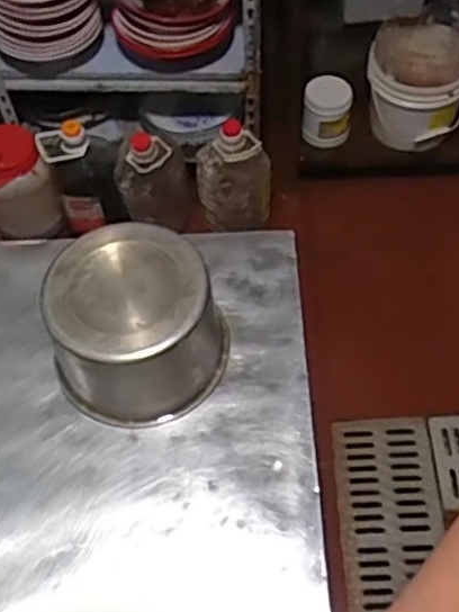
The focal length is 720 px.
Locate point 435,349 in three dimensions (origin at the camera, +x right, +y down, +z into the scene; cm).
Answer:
(59.4, 12.4, 204.6)

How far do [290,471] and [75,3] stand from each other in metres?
1.17

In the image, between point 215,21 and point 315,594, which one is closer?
point 315,594

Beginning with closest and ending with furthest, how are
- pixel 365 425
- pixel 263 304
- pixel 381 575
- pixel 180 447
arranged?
pixel 180 447
pixel 263 304
pixel 381 575
pixel 365 425

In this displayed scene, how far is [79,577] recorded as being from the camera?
2.066 feet

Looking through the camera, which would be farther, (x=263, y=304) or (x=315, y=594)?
(x=263, y=304)

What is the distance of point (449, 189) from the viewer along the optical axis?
190.9 cm

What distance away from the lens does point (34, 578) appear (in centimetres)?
64.2

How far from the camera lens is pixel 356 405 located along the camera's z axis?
6.878 ft

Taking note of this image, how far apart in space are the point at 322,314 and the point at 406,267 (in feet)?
0.91

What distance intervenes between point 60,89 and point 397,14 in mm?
812

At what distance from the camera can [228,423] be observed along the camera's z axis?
70.0 cm

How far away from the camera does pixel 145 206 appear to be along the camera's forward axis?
1.70 metres

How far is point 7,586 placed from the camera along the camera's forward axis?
2.096 ft

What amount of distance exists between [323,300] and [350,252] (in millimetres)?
161

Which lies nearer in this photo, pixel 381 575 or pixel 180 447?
pixel 180 447

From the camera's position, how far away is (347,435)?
5.170 feet

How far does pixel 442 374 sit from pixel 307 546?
5.005 ft

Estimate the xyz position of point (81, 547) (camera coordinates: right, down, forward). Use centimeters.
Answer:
(-13.1, 21.5, 64.8)

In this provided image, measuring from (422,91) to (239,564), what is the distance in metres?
1.34

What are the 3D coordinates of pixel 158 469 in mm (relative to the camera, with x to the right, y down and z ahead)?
(-66, 152, 672)

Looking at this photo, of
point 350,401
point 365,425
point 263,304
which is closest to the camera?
point 263,304

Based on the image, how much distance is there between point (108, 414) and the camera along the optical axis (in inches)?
27.65
